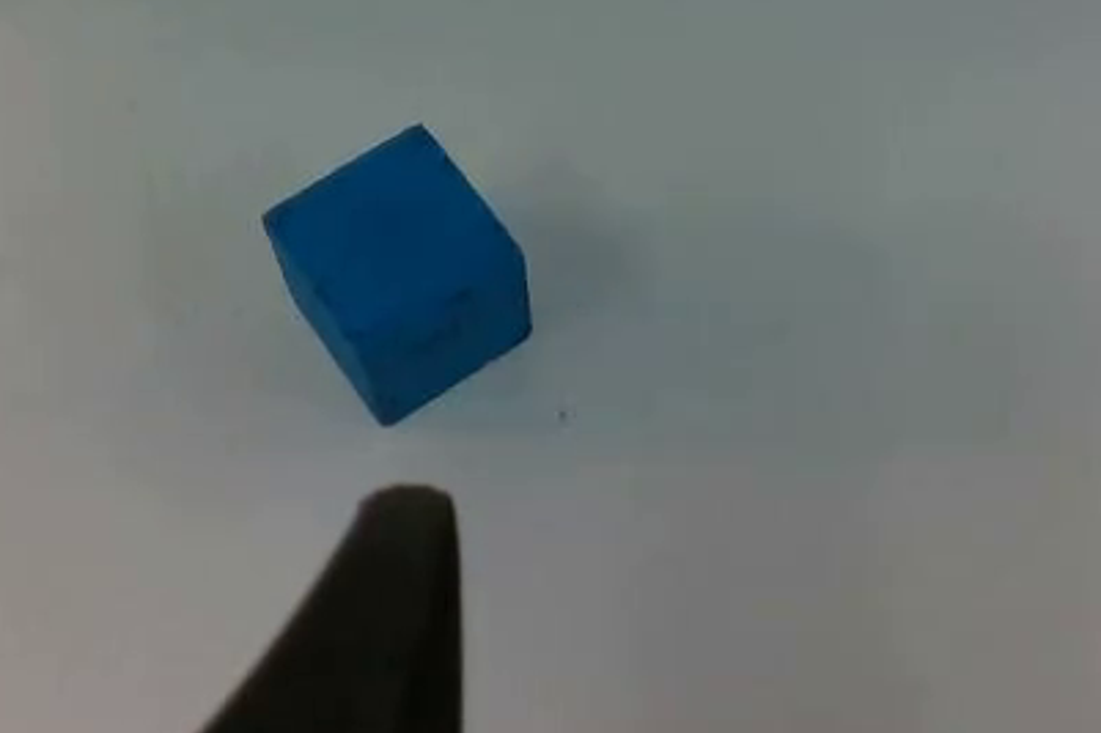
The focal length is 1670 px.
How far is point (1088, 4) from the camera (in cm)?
50.7
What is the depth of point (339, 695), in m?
0.087
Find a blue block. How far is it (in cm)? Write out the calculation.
Pixel: (399, 273)
Edge pixels: (338, 168), (470, 373)
Span in pixels = √((470 − 338)² + (373 − 168)²) = 244 px
Physical span ≈ 6.6 cm
Depth = focal length × physical span / span in pixels = 1670 × 6.6 / 244 = 45.2 cm
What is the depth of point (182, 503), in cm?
44.0
